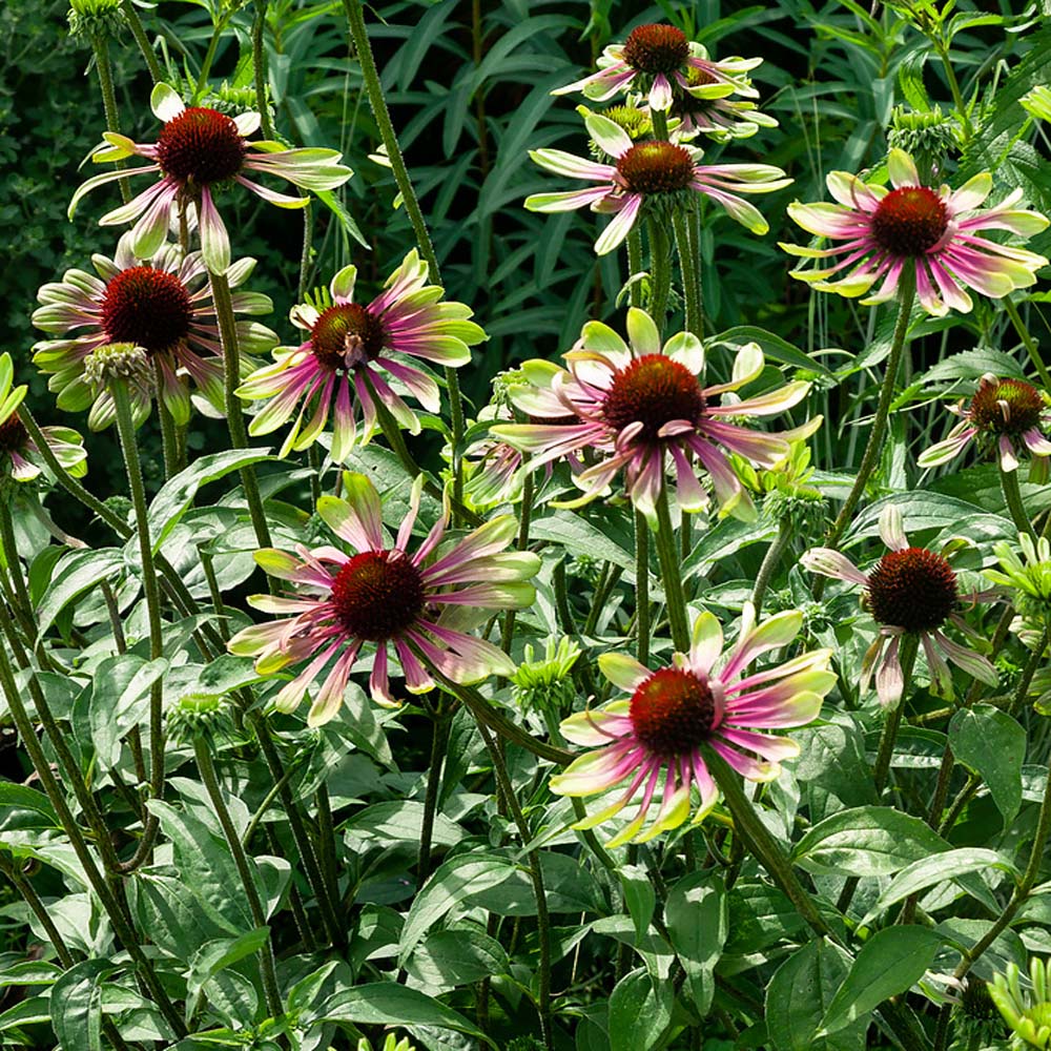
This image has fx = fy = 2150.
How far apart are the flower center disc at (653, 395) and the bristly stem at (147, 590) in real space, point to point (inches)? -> ~7.7 in
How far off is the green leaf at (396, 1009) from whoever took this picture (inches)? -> ~29.1 in
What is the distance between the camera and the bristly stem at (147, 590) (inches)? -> ~28.6 in
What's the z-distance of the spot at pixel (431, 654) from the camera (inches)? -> ~26.1 in
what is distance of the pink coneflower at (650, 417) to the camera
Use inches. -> ~25.3 in
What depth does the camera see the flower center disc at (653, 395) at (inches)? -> ~25.2 in
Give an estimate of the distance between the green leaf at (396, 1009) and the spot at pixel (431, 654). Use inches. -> ~5.8 in
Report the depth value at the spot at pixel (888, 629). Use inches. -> ~29.4 in
